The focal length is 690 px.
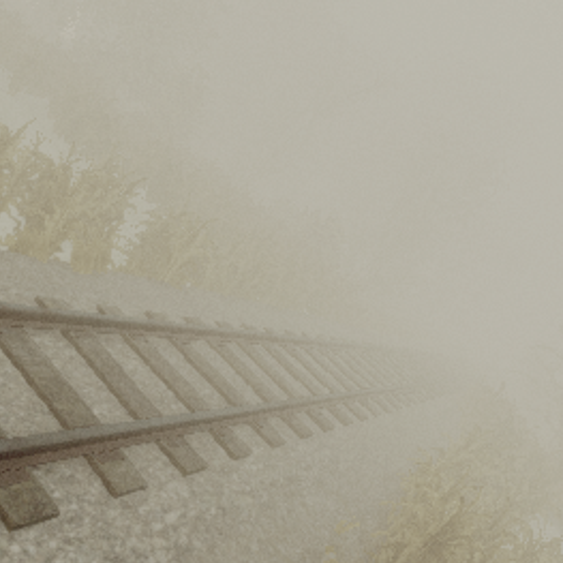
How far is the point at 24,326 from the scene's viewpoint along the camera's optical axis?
20.8 feet

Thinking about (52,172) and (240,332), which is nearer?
(52,172)

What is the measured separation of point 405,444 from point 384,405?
99 cm

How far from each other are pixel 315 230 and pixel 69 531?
26.7 metres

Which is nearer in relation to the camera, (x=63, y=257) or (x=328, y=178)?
(x=63, y=257)

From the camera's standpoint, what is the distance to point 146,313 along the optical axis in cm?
948

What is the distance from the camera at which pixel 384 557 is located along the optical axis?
953 centimetres

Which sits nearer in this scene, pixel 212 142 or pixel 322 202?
pixel 212 142

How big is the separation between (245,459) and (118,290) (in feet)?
11.6

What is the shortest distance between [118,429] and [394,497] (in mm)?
6923

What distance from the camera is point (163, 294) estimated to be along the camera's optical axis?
1169 centimetres

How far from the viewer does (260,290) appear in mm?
18299

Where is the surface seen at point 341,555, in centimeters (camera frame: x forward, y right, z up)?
(824, 57, -305)

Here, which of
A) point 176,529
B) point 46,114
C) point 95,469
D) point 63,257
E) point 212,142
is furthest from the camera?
point 212,142

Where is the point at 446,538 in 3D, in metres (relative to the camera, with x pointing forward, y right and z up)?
(8.82, 1.80, -2.96)

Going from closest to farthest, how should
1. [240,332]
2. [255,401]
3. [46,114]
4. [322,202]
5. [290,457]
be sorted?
[290,457] → [255,401] → [240,332] → [46,114] → [322,202]

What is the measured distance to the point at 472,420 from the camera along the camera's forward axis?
2242 cm

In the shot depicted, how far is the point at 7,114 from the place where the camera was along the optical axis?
18727mm

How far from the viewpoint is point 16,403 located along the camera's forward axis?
530 centimetres

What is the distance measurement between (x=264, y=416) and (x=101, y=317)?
2.83m

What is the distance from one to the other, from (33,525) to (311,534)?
4.21 metres

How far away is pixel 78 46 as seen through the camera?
101 feet
